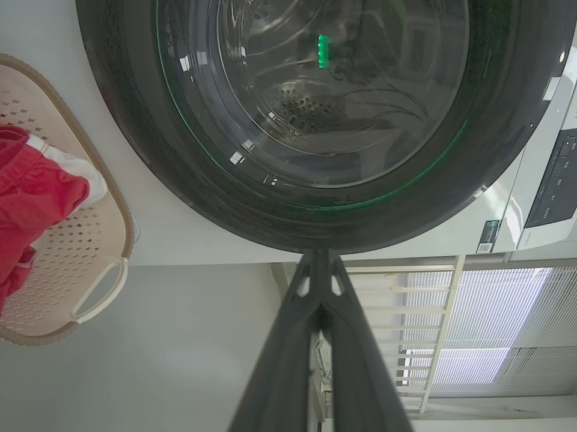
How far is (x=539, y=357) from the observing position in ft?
6.401

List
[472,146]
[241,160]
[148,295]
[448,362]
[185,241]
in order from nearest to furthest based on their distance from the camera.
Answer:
[472,146]
[241,160]
[185,241]
[148,295]
[448,362]

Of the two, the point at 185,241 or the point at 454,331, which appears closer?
the point at 185,241

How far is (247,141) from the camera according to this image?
0.423 m

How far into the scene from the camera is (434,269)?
1.665 meters

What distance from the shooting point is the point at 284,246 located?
1.397 feet

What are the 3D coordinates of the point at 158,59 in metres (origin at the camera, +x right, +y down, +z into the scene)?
(-0.134, -0.165, 0.326)

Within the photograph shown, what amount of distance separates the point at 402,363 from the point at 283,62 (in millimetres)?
2580

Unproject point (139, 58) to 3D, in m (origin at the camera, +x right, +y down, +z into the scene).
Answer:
(-0.153, -0.164, 0.324)

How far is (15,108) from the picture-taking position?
0.390m

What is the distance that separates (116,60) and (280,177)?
21.9 cm

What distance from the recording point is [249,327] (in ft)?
4.325

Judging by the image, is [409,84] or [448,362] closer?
[409,84]

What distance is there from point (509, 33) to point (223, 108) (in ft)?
1.087

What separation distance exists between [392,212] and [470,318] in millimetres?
1991

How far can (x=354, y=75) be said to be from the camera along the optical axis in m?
0.365

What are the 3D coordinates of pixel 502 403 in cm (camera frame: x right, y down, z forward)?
(195.9, 173.2, 233.9)

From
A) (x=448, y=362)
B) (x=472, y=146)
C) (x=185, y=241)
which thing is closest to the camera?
(x=472, y=146)

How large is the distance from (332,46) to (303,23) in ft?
0.139

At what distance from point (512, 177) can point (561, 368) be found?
276.6 centimetres

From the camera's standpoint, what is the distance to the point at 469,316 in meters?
1.841

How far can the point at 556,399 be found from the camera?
85.70 inches
